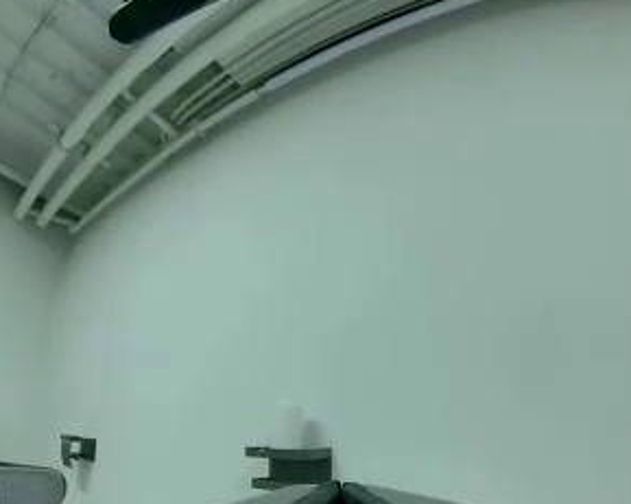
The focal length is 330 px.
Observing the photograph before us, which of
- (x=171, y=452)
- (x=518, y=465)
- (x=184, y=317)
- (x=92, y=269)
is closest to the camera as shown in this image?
(x=518, y=465)

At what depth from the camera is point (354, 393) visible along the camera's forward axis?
63.1 cm

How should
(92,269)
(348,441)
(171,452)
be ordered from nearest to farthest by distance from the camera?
(348,441)
(171,452)
(92,269)

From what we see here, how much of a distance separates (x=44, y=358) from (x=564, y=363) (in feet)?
8.65

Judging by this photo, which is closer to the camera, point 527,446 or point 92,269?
point 527,446

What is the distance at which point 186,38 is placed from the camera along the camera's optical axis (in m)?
1.29

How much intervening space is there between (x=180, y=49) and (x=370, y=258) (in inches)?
50.30

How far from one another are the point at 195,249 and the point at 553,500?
127.5cm

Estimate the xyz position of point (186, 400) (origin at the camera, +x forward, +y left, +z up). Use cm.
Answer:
(88.5, 39.4, -42.7)

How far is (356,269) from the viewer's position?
785 millimetres

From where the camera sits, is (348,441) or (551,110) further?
(551,110)

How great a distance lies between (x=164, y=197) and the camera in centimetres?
163.5

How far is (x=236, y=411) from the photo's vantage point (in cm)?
76.9

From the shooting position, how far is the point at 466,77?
0.94 metres

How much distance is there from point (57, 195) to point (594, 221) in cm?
271.7

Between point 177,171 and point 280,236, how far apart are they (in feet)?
3.30

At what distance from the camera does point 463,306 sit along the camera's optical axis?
60.2 cm

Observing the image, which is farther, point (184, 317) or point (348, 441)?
point (184, 317)

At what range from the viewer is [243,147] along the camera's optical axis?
141.0cm

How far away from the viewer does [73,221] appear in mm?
2353

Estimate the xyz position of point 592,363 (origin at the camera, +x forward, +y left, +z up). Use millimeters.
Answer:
(423, -472, -170)

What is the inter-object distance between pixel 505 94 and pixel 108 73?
1.90 m

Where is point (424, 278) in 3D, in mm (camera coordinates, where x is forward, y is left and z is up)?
(680, -233, -52)
